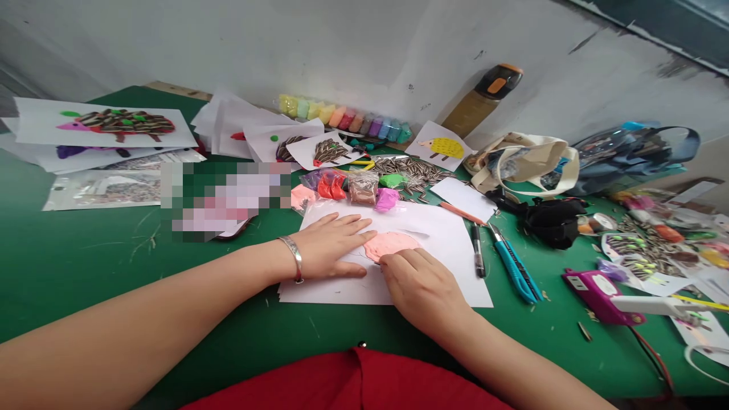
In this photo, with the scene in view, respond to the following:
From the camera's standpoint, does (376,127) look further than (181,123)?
Yes

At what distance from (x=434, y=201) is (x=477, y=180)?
15.2cm

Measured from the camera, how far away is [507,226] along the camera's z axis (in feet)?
1.264

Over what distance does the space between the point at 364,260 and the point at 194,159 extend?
1.111 feet

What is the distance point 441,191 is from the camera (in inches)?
15.79

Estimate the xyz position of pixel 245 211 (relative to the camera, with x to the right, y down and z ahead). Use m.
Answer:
(-0.177, 0.013, 0.265)

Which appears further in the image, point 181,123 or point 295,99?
point 295,99

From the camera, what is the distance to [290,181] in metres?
0.303

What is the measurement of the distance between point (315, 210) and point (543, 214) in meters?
0.464

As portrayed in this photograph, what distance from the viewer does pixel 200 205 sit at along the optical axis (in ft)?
0.773

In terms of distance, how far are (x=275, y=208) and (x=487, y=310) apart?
38.1cm

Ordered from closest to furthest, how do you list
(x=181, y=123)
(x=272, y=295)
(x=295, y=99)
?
(x=272, y=295) → (x=181, y=123) → (x=295, y=99)

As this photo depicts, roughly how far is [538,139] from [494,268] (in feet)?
1.224

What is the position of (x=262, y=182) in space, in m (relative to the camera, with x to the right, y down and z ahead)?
(-0.159, -0.049, 0.279)

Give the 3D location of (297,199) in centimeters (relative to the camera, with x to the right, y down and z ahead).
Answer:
(-10.5, -1.3, 28.4)

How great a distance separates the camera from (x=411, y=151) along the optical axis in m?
0.457

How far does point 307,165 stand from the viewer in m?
0.330

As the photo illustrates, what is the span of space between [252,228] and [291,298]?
0.423 ft

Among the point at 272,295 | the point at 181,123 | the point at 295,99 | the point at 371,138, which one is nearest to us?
the point at 272,295

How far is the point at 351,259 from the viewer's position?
0.819 ft

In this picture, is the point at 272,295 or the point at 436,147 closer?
the point at 272,295

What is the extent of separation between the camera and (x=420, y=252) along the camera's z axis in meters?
0.227

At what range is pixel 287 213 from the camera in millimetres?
302
